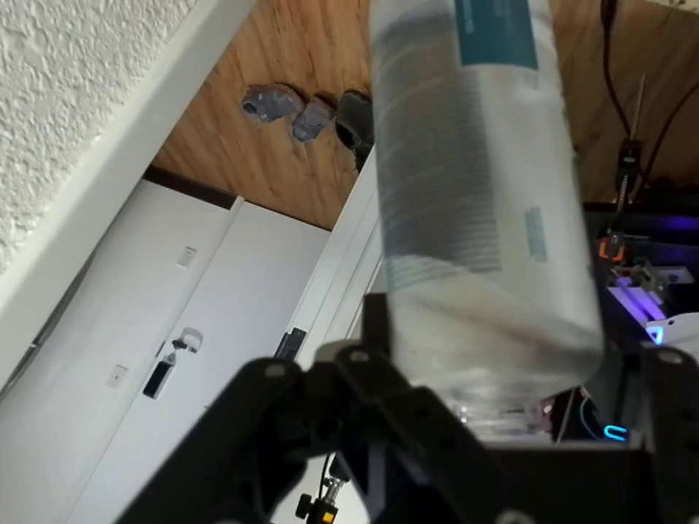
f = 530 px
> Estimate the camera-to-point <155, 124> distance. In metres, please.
0.32 metres
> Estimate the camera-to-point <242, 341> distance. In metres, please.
2.86 metres
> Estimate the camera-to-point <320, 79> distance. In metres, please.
1.98 metres
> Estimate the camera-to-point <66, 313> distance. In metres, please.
3.07 metres
